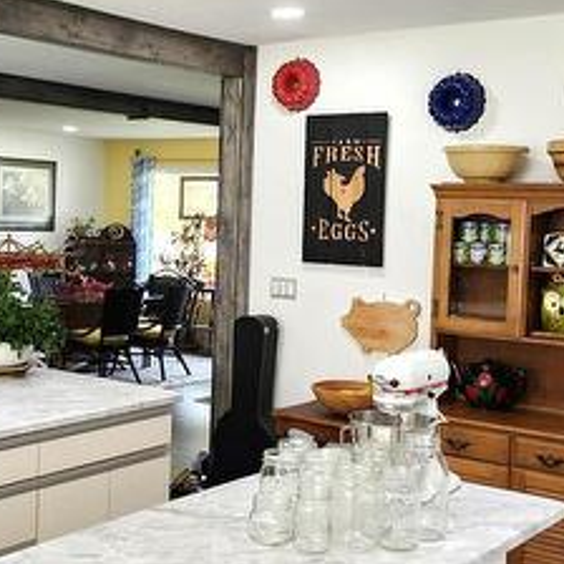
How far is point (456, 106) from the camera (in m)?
4.523
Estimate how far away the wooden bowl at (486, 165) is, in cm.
429.3
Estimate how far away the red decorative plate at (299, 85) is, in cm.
509.0
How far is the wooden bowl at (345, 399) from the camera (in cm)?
453.5
